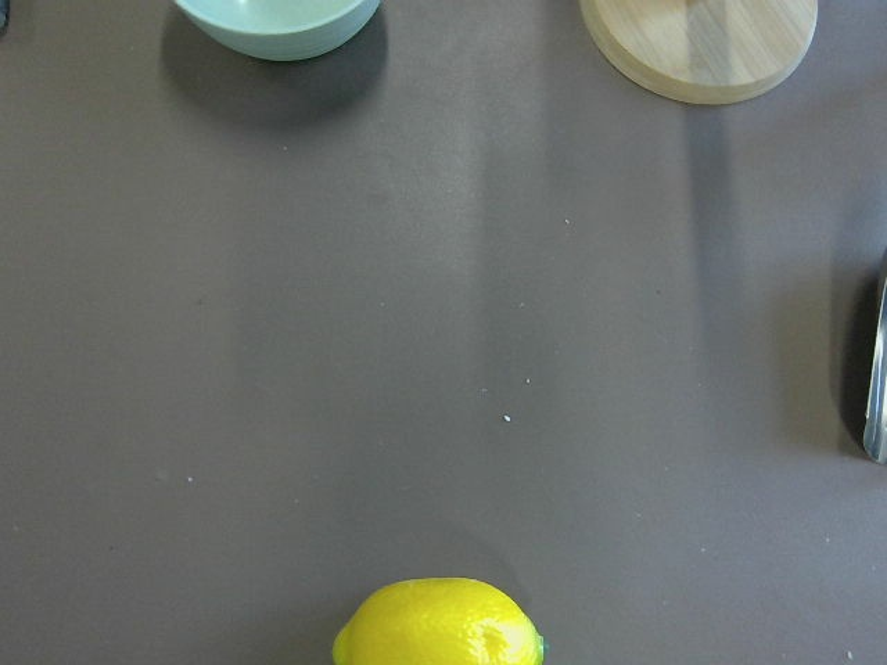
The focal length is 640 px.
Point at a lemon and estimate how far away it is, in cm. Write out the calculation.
Pixel: (438, 619)
Edges: (349, 621), (530, 621)
Span in the image = 530 − 349 = 181 px
True span ≈ 7.9 cm
Depth = focal length × true span / span in the image = 640 × 7.9 / 181 = 27.9 cm
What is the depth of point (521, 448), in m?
0.34
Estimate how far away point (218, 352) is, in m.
0.35
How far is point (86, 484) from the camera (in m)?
0.33
